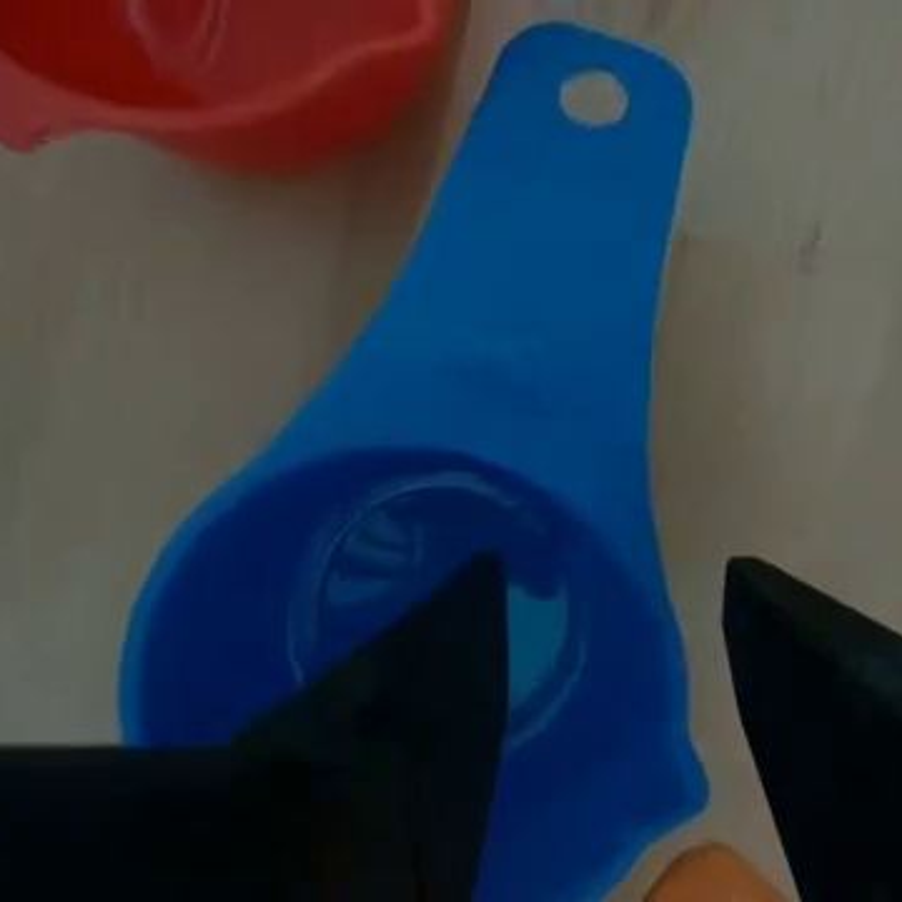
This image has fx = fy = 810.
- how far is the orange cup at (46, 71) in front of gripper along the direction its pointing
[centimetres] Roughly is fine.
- 2 cm along the approach axis.
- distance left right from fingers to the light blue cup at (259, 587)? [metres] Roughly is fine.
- From here, 0.05 m left.
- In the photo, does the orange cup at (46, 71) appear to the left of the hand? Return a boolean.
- true
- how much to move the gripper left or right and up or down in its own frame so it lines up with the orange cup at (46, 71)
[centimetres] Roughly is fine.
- It's 8 cm left and 7 cm up in the gripper's frame.
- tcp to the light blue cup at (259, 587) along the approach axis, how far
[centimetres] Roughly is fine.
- About 1 cm.
